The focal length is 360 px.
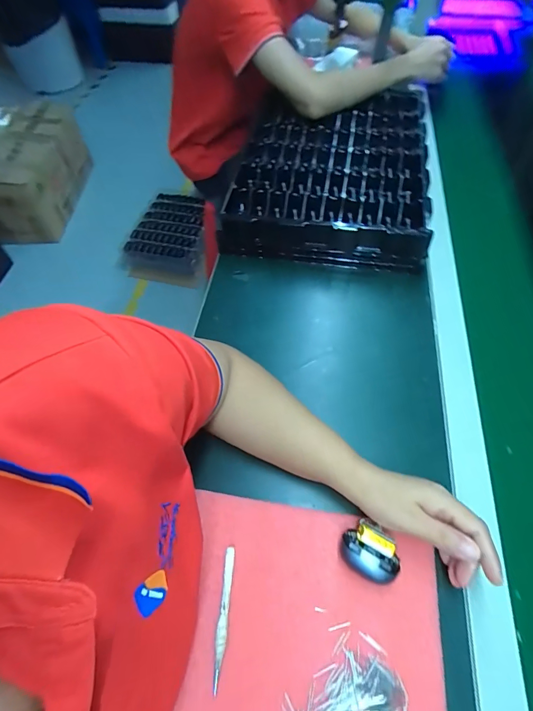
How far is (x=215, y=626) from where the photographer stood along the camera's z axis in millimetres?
335

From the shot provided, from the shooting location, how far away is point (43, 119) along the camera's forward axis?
182.3cm

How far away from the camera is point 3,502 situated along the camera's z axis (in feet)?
0.527

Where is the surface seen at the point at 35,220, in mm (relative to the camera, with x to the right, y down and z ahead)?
(-1039, -606, 1632)

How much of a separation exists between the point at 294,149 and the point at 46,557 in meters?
0.730

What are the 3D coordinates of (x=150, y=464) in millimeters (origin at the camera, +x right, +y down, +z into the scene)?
(-77, 73, 242)

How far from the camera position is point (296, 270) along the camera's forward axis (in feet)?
1.971

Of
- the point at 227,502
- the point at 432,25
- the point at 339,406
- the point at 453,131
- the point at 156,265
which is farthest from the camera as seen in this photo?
the point at 156,265

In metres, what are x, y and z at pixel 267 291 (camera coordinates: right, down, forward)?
(0.002, -0.101, 0.571)

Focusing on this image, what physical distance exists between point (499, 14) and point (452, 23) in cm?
12.9

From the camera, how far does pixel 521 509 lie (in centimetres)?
54.3

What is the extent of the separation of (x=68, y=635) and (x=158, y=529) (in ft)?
0.261

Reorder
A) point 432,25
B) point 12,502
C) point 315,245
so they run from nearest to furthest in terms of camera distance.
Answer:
1. point 12,502
2. point 315,245
3. point 432,25

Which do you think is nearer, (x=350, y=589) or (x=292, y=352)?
(x=350, y=589)

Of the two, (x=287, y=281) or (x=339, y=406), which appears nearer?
(x=339, y=406)

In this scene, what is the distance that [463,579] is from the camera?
32.9cm

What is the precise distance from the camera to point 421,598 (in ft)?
1.132

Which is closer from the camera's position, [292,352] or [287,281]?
[292,352]

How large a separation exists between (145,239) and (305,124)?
110.4cm

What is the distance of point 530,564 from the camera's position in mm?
508

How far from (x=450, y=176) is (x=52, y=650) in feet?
4.725

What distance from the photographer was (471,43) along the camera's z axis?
4.360 ft

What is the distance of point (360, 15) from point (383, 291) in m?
0.709
